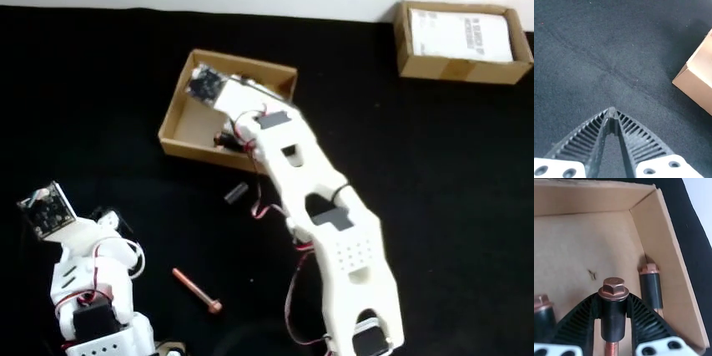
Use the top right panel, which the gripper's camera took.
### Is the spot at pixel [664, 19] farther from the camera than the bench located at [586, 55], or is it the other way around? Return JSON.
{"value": "spot at pixel [664, 19]"}

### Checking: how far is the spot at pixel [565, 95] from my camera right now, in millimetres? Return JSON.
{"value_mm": 179}

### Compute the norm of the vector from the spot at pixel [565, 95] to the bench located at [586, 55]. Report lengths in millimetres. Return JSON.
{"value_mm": 58}

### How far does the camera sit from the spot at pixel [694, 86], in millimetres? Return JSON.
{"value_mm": 201}

